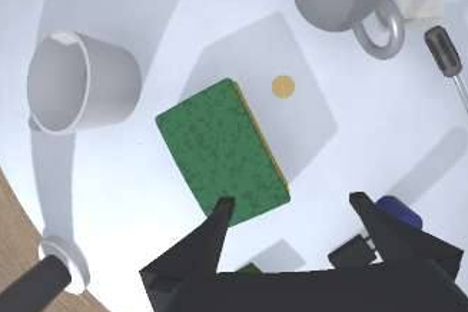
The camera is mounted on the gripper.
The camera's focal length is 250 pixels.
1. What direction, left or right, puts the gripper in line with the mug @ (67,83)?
left
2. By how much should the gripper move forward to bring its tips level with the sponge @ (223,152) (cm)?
4.0 cm
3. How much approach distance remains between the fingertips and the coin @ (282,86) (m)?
0.075 m
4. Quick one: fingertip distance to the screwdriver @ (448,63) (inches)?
7.5 in
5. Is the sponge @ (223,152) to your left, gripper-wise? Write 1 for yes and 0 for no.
1
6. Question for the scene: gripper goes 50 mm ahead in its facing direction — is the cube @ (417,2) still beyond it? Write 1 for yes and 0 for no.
0
